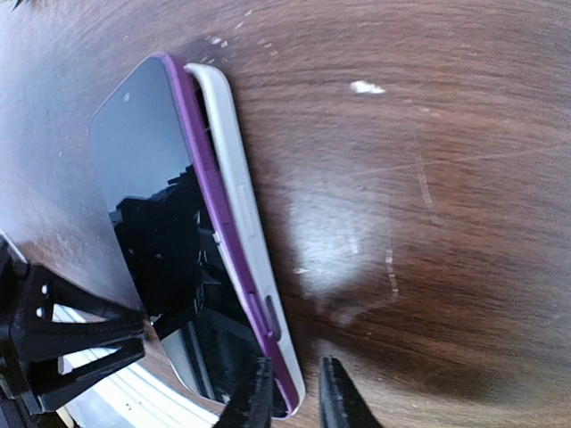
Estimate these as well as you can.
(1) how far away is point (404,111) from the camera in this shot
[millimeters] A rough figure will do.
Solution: around 78 mm
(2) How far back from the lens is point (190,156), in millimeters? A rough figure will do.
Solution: around 88 mm
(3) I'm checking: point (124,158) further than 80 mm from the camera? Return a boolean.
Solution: true
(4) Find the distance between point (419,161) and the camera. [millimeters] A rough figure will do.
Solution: around 79 mm
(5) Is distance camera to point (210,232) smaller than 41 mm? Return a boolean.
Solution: false
